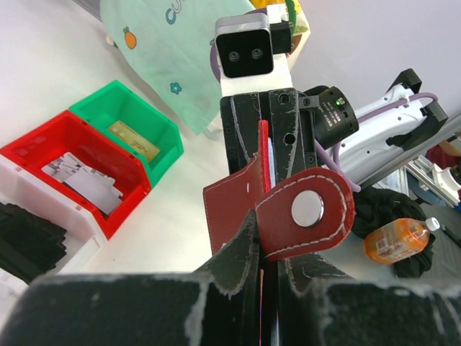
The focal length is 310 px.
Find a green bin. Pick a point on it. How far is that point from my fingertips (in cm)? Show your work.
Where the fingertips would meet: at (269, 213), depth ≈ 14.9 cm
Green bin: at (112, 107), depth ≈ 60.3 cm
Ahead = object depth − fingertip depth = 60.3 − 14.9 = 45.4 cm
Right of the fingertips ≈ -31.1 cm
Down from the fingertips ≈ -14.7 cm
Total distance = √(ahead² + right² + down²) = √(45.4² + (-31.1)² + (-14.7)²) = 57.0 cm
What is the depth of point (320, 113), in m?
0.318
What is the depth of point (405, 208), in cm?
94.6
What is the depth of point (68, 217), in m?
0.438
